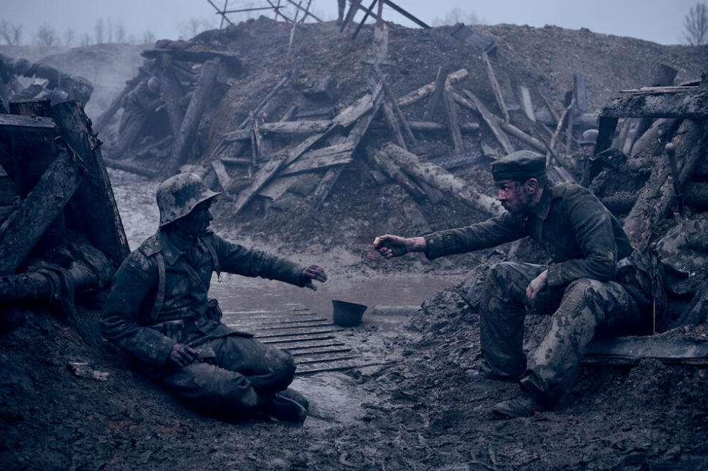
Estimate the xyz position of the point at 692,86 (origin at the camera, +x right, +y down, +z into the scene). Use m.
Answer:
(3.84, -1.69, 5.75)

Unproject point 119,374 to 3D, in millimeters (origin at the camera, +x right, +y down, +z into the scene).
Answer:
(-1572, 933, 3384)

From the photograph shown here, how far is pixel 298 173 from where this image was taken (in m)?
11.1

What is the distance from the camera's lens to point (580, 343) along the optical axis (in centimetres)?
329

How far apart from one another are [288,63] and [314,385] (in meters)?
13.6

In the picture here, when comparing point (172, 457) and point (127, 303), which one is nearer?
point (172, 457)

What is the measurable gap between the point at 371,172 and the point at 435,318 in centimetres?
568

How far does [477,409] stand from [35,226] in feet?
11.7

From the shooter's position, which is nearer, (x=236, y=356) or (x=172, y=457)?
(x=172, y=457)

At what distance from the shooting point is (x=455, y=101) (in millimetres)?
12934

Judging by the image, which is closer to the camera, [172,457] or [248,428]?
[172,457]

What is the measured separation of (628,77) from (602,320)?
692 inches

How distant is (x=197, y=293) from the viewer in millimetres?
3700

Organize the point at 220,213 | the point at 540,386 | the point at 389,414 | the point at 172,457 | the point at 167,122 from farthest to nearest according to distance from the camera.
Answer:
the point at 167,122, the point at 220,213, the point at 389,414, the point at 540,386, the point at 172,457

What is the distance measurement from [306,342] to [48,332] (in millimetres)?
2670

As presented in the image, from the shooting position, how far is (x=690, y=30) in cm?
3129

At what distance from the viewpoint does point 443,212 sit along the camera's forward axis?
33.5 ft

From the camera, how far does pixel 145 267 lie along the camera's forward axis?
336cm

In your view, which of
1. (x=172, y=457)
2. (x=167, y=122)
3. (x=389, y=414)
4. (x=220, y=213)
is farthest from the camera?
(x=167, y=122)

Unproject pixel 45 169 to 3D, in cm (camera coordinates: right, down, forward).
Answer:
(-250, -53, 409)

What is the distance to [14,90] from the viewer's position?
16560mm

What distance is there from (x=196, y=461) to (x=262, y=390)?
3.00 ft

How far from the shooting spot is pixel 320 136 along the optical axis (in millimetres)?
11508
